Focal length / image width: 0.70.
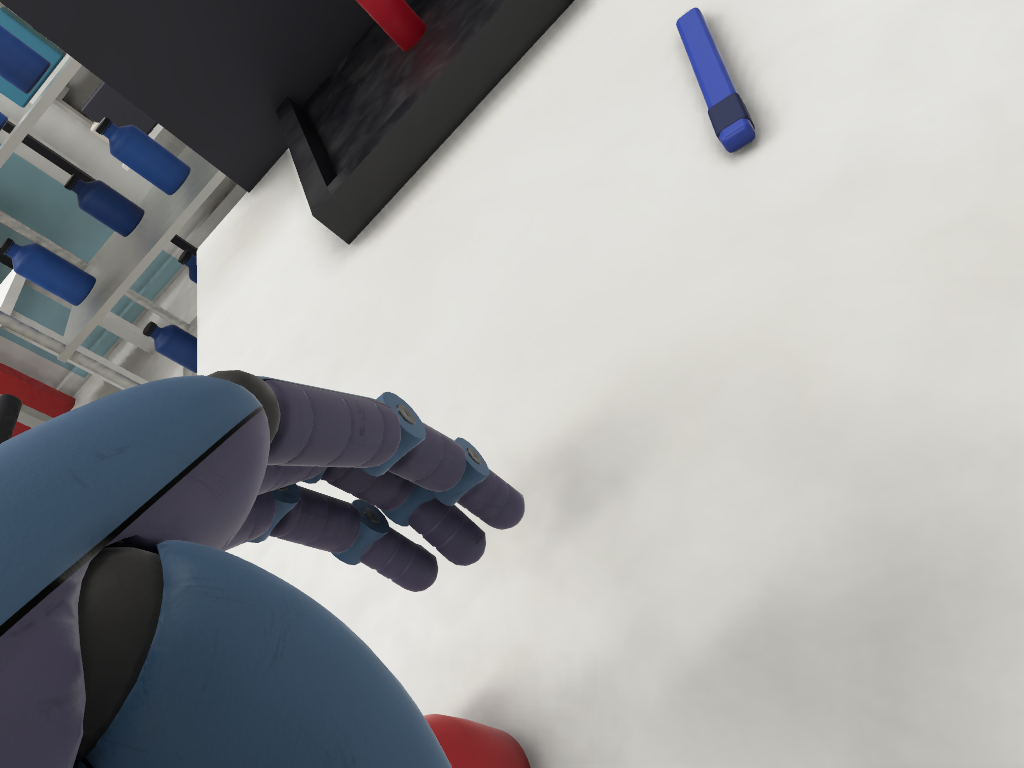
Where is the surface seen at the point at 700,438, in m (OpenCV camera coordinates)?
(0.067, 0.019, 0.258)

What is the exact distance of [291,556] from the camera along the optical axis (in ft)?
1.278

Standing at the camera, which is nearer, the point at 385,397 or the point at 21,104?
the point at 385,397

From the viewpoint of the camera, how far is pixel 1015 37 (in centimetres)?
25.8

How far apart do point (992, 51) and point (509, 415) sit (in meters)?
0.230

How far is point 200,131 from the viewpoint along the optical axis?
76.9 cm

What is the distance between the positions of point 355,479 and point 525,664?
0.339 ft

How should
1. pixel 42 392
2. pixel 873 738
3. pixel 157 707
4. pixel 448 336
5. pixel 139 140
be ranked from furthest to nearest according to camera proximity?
pixel 42 392, pixel 139 140, pixel 448 336, pixel 873 738, pixel 157 707

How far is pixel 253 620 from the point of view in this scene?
0.081m

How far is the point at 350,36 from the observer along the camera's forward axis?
2.522 ft

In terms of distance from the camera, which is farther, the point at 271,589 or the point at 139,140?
the point at 139,140

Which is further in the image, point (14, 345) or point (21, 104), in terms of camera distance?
point (14, 345)

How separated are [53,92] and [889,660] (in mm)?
1848

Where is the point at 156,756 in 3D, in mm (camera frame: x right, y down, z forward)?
(-36, 38, 74)

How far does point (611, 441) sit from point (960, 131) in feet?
0.536

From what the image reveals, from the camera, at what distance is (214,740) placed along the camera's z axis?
75 mm

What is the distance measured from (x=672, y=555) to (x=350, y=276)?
0.355 m

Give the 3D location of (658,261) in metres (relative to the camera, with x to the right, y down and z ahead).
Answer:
(0.064, -0.054, 0.320)

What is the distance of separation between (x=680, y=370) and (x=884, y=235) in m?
0.084

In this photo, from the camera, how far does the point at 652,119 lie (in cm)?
37.8

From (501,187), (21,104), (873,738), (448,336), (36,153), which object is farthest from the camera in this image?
(36,153)

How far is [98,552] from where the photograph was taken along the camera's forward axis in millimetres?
79

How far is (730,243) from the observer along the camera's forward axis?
0.974ft
